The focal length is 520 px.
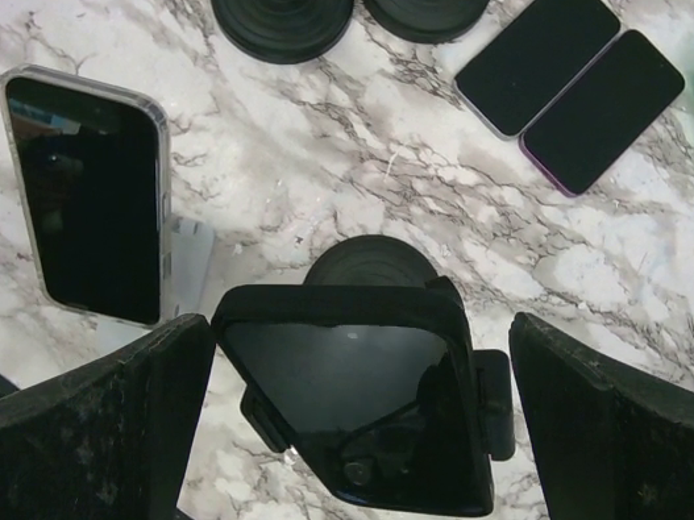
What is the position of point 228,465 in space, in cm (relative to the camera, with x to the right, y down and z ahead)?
(-8.8, 15.2, 38.8)

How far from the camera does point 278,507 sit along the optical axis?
387 millimetres

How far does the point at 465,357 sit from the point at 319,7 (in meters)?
0.34

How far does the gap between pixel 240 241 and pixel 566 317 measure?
266mm

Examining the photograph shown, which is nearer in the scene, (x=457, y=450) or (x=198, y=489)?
(x=457, y=450)

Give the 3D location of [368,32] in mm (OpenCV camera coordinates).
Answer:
(17, -184, 415)

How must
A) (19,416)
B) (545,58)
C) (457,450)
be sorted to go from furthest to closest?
(545,58), (457,450), (19,416)

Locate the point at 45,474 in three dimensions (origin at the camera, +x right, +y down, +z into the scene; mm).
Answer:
(-45, 32, 78)

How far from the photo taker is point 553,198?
0.41 metres

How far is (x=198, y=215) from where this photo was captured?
1.308 feet

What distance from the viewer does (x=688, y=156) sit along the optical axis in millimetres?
422

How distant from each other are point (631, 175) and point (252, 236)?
0.32m

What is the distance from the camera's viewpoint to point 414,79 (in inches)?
16.30

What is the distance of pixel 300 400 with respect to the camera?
0.17m

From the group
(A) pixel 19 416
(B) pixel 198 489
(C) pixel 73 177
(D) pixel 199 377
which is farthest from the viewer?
(B) pixel 198 489

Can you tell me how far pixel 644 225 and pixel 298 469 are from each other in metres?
0.34

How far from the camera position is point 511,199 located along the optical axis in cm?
41.1

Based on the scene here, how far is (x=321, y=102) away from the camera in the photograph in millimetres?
409

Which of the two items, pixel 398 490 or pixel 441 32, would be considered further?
pixel 441 32

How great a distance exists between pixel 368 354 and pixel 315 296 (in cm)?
2.2

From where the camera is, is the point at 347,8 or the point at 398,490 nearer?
the point at 398,490

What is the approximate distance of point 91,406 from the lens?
90 millimetres

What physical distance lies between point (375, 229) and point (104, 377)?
0.32 m
